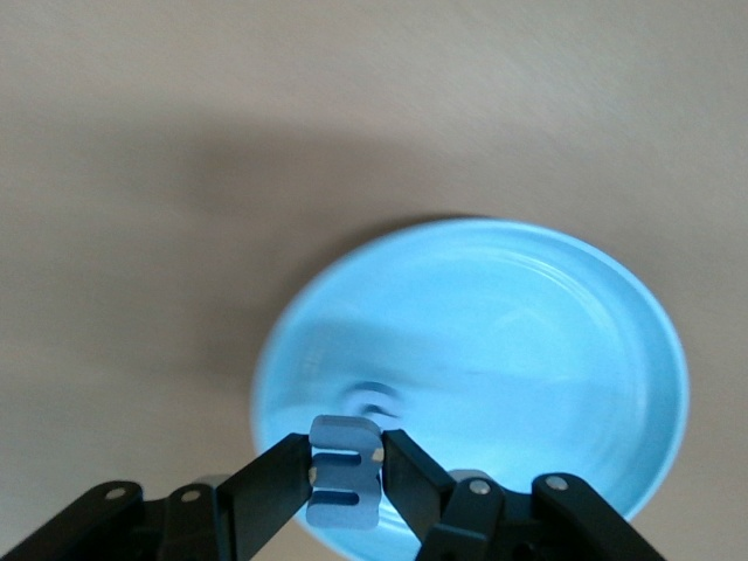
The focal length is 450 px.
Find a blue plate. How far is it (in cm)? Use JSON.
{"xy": [499, 339], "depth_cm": 21.6}
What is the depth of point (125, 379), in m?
0.231
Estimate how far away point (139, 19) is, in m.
0.179
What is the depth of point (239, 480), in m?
0.118
